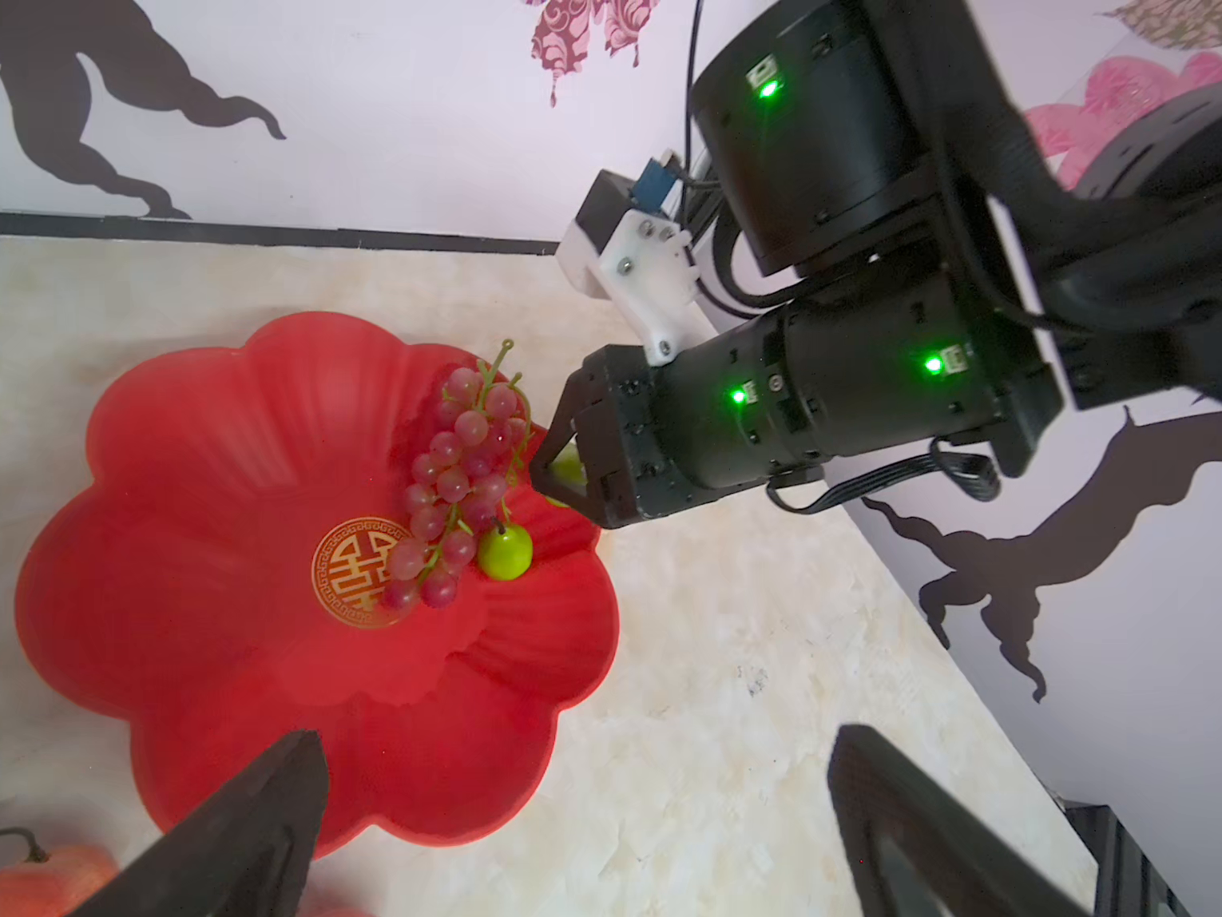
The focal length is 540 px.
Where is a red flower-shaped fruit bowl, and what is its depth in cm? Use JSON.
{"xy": [200, 617], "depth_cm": 23.4}
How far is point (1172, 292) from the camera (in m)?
0.105
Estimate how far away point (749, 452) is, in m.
0.195
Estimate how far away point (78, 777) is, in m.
0.200
